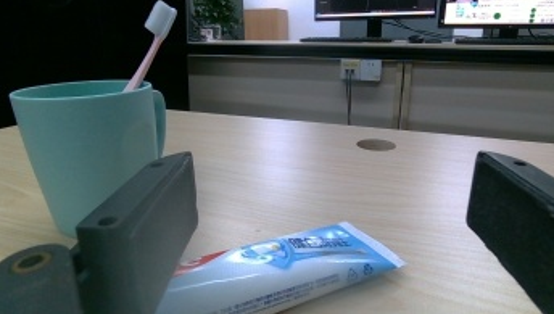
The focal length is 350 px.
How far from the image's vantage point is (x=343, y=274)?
0.186 meters

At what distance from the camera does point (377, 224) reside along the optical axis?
258 millimetres

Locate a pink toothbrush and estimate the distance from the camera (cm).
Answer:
(160, 18), 28.2 cm

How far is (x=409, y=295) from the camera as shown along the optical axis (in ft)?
0.616

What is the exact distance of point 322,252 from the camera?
0.196 meters

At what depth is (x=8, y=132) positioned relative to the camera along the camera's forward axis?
53.7cm

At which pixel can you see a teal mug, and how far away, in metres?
(87, 152), 0.230 metres

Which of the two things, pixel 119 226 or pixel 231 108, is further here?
pixel 231 108

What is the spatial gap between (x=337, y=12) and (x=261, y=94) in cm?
59.5

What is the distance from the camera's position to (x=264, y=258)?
18.3 centimetres

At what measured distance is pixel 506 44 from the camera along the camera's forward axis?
0.985 meters

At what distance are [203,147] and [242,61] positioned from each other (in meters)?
1.240

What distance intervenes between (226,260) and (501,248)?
129 millimetres

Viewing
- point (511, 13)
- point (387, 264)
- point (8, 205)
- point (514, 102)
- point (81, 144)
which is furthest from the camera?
point (511, 13)

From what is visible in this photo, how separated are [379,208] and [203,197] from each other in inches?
5.93

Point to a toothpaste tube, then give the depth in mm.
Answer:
(284,269), 177 mm

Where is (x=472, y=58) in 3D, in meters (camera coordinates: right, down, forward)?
(0.595, -0.299, 1.012)

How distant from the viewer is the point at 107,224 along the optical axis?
0.067 m

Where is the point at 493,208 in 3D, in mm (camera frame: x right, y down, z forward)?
(53, 13, 83)

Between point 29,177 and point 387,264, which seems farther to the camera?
point 29,177
